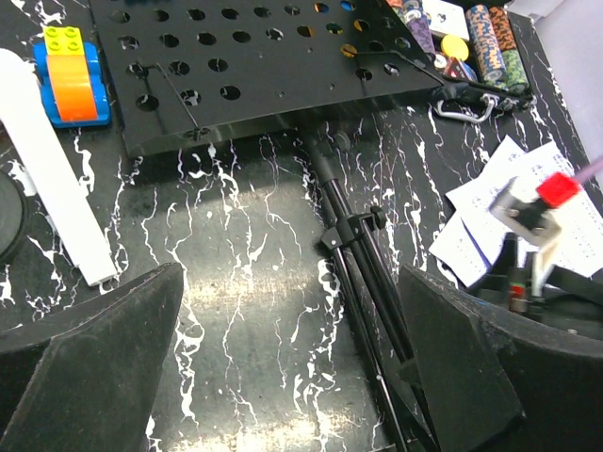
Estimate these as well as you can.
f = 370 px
1. Of the two, the surface at <92, 255> and the surface at <424, 307>, which is closest to the camera?
The surface at <424, 307>
2. in the picture how much farther away the surface at <231, 328> is than the surface at <132, 317>
About 26.0 cm
3. Quick sanity check: the surface at <532, 153> more than 80 cm out from the camera? Yes or no?
No
4. I want to know how far the surface at <319, 140> is from the camera.
About 43.8 cm
